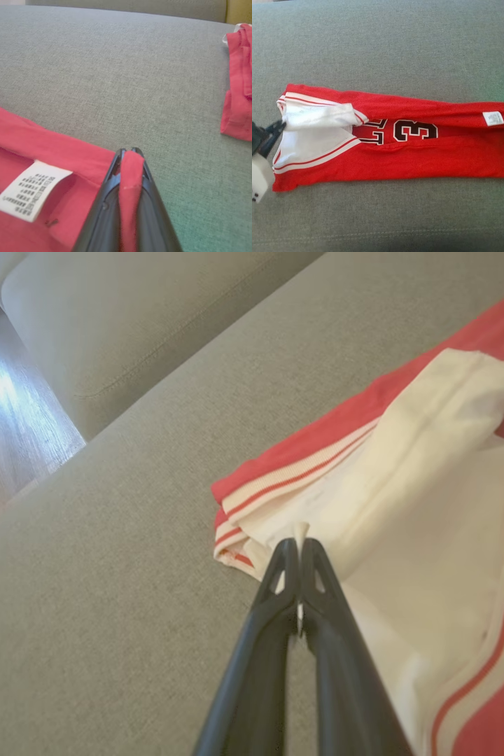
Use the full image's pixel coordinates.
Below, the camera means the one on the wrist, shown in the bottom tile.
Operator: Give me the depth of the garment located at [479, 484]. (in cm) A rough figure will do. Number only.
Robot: 14
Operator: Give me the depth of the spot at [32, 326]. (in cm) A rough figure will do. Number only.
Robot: 74
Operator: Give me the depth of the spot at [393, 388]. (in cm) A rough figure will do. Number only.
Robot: 19
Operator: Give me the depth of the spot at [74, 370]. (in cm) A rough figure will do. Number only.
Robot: 53
